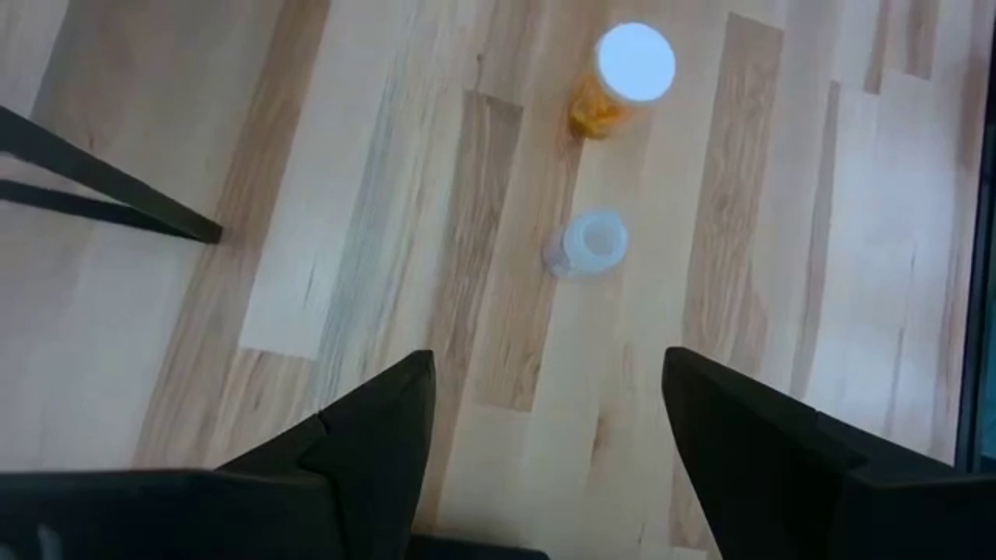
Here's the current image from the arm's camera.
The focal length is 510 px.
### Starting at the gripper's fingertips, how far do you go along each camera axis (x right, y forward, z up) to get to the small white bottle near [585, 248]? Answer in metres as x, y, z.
0.033, 0.155, 0.039

